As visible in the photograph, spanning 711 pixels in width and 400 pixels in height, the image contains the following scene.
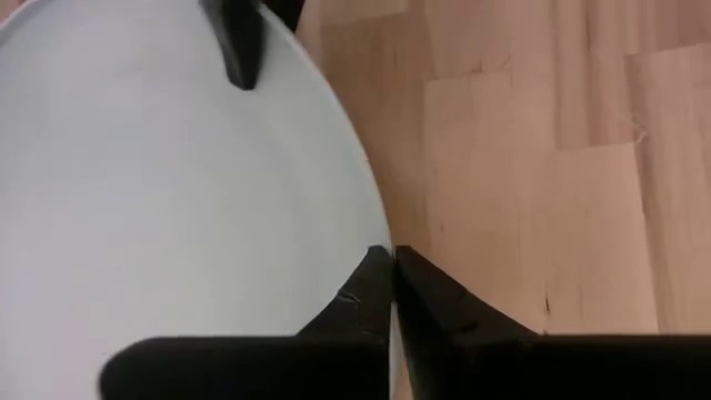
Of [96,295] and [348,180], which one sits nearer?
[348,180]

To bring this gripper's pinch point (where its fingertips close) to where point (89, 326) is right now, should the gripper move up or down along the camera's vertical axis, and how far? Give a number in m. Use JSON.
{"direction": "down", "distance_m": 0.037}

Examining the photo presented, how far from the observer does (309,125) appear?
12.3 cm

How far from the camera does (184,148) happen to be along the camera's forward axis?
0.148 metres

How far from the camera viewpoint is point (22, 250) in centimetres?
16.7

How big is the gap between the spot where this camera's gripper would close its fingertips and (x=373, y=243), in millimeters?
9

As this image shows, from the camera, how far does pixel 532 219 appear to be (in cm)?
15.0

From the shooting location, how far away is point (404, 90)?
0.163 m

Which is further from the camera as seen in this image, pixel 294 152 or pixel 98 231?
pixel 98 231

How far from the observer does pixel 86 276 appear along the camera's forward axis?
0.536 feet

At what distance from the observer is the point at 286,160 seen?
0.430 feet

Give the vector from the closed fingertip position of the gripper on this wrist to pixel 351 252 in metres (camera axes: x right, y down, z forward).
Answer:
(-0.012, -0.003, 0.009)

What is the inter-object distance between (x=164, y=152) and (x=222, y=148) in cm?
2.9

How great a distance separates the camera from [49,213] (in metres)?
0.164

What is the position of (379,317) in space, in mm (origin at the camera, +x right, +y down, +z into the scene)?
(4, 21, 65)

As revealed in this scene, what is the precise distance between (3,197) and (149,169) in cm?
7.7

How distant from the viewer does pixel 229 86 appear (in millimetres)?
134

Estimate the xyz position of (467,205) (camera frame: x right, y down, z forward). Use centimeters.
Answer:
(4.7, 0.1, 15.5)

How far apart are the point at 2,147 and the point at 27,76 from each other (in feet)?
0.117

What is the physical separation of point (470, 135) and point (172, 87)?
0.125 m

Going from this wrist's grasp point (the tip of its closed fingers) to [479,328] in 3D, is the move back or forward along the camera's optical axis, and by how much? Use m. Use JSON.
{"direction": "back", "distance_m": 0.049}

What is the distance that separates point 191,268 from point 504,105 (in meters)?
0.151

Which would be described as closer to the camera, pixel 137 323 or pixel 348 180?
pixel 348 180

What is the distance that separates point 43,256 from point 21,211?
0.023m

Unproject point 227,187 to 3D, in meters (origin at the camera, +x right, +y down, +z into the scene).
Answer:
(-0.053, -0.006, 0.145)
